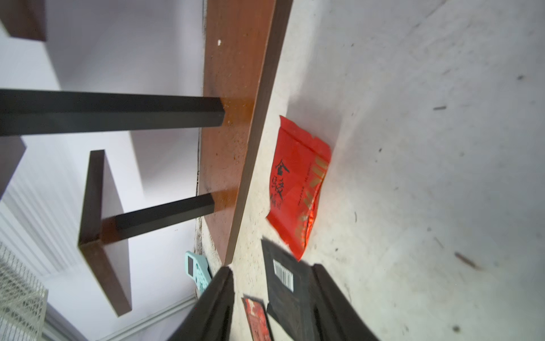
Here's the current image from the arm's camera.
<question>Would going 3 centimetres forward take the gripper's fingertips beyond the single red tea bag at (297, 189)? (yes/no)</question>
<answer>no</answer>
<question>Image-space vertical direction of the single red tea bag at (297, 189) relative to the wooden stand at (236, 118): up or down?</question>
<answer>down</answer>
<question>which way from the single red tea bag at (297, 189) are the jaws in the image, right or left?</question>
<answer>left</answer>
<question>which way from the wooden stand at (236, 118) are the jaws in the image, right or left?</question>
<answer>right</answer>
